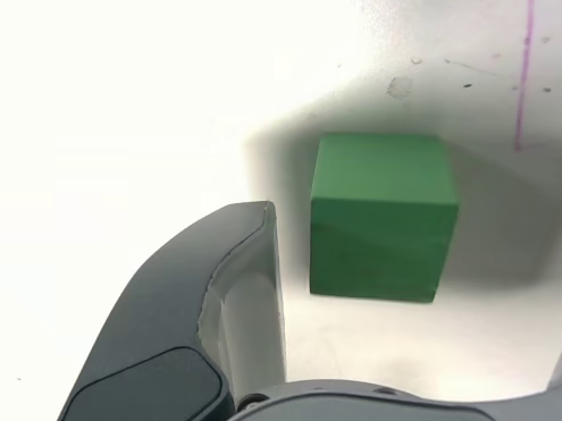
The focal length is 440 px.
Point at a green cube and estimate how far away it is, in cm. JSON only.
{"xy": [382, 219], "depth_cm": 12.0}
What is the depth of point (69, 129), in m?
0.166
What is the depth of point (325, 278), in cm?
13.7
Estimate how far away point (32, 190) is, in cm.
19.0
